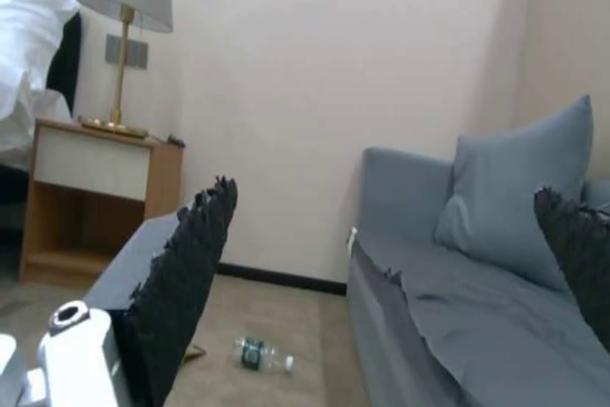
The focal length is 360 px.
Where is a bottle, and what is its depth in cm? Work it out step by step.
Position in the image: (256, 356)
Edge pixels: (234, 346), (292, 368)
Size in pixels = √((292 − 234)² + (368 − 346)²) = 62 px
Physical size ≈ 17.8 cm
Depth = focal length × physical size ÷ size in pixels = 360 × 17.8 ÷ 62 = 103.4 cm
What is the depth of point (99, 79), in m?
1.633
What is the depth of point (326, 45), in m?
1.760
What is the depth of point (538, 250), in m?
1.164
